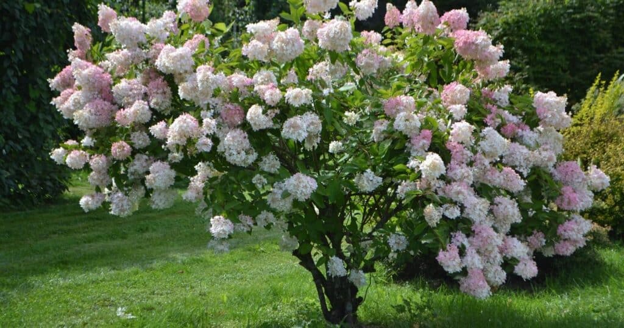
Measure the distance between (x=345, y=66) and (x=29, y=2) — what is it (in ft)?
16.3

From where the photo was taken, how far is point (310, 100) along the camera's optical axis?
3.13 metres

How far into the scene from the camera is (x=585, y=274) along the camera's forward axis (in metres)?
5.10

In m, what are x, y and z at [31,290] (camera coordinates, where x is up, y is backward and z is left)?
(-1.03, -5.16, 2.28)

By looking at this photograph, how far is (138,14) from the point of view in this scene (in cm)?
1292

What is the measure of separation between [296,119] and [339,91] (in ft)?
1.78

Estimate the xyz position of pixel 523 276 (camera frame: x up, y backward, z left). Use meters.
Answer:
(-0.57, -3.21, -1.07)

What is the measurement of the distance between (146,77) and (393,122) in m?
1.34

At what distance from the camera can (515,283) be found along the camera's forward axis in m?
5.23

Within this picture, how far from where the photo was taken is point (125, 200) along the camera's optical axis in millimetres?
3424

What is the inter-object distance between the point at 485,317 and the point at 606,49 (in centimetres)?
947

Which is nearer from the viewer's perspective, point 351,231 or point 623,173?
point 351,231

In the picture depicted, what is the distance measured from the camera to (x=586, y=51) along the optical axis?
37.5 ft

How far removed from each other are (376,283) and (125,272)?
2.28m

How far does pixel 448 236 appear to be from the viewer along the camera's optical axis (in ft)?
9.95

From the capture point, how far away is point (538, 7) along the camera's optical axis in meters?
11.3

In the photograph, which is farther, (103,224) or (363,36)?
(103,224)

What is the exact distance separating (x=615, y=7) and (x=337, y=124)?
10.5 metres

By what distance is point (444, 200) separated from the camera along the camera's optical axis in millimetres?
3027

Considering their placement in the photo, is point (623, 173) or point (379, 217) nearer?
point (379, 217)

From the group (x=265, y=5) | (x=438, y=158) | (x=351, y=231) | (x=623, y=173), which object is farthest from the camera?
(x=265, y=5)

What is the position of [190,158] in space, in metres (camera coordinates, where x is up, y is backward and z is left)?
(0.03, -3.37, 0.65)

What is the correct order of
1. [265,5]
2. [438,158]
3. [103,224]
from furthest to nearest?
[265,5] > [103,224] > [438,158]
